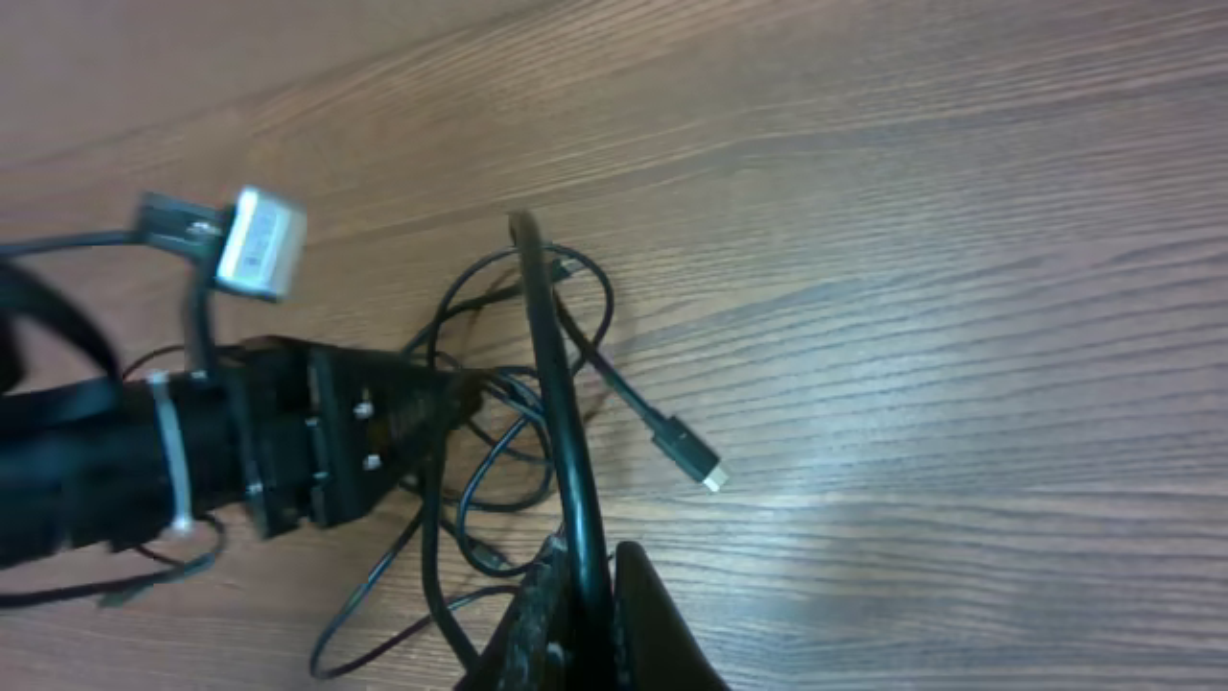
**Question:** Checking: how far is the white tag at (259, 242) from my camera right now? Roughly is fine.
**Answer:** about 24 centimetres

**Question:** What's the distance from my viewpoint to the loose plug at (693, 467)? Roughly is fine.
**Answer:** about 37 centimetres

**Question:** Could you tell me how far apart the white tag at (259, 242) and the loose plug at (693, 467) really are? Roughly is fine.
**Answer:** about 25 centimetres

